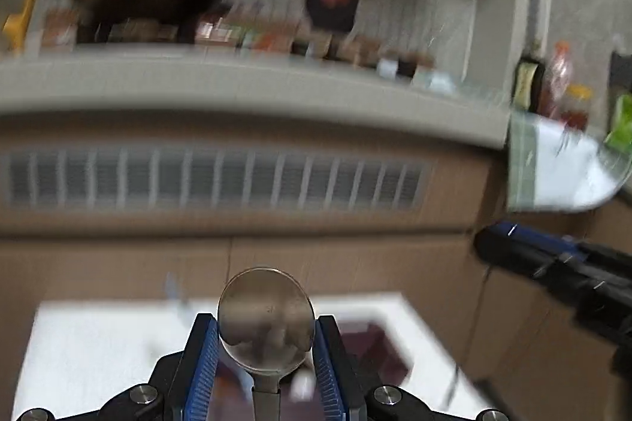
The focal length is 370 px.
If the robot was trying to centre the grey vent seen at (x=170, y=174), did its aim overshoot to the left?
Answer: no
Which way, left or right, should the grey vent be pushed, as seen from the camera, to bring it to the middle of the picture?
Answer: right
